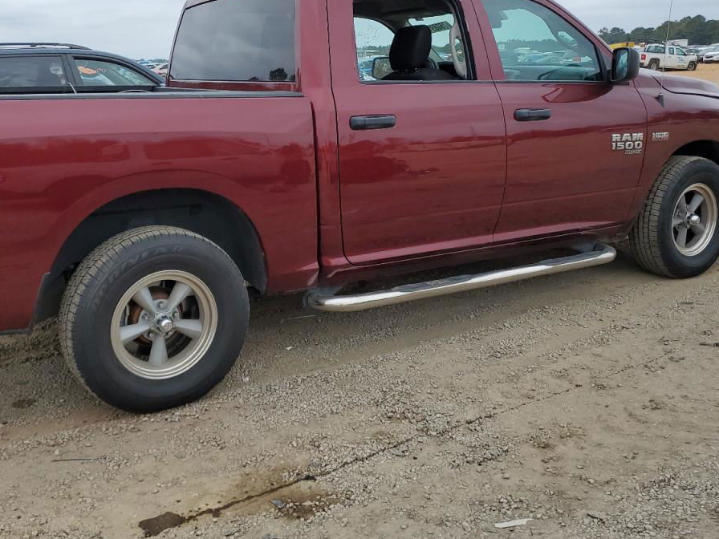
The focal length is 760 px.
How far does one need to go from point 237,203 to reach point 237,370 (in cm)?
93

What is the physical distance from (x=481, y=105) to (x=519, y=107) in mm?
261

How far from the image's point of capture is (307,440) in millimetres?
3124

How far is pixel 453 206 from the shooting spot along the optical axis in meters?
3.99

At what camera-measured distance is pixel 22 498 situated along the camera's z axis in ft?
8.82

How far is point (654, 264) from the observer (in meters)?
5.12

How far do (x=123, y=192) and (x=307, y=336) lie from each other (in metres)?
1.57

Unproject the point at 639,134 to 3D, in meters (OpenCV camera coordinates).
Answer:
(1.68, -0.82, 4.67)

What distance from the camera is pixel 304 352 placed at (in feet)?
13.3

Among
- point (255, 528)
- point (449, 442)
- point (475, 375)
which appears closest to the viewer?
point (255, 528)

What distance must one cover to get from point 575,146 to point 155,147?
2457mm

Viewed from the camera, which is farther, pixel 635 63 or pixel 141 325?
pixel 635 63

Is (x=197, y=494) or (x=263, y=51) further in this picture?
(x=263, y=51)

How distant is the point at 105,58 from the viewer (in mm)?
7487

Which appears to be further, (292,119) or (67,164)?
(292,119)

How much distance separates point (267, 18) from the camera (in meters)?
3.82

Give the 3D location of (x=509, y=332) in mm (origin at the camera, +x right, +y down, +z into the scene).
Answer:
(836, 349, 4319)

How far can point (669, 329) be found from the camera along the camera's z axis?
4347mm

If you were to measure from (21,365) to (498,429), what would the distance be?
2.37 m

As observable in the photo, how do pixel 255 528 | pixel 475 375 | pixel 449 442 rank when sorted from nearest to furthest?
1. pixel 255 528
2. pixel 449 442
3. pixel 475 375

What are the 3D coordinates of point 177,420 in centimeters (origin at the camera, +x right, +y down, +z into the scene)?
(-79, 65, 327)

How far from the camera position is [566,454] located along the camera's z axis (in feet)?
9.93

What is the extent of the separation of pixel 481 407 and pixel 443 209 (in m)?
1.08
